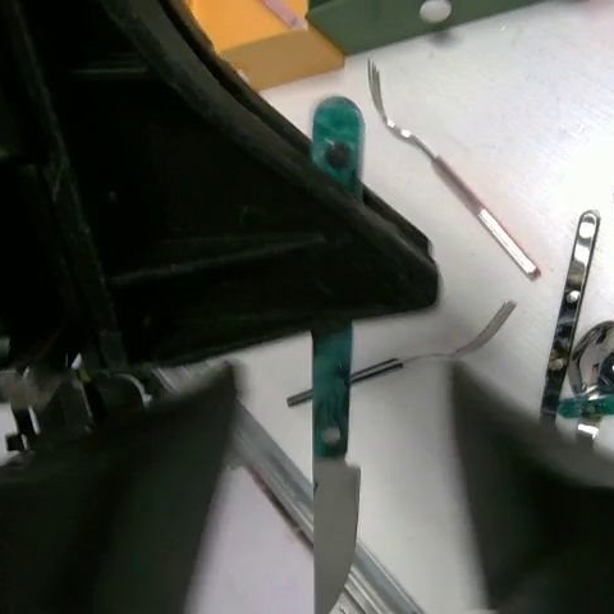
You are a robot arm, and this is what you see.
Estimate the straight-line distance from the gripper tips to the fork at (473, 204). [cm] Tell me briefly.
I estimate 25.9 centimeters.
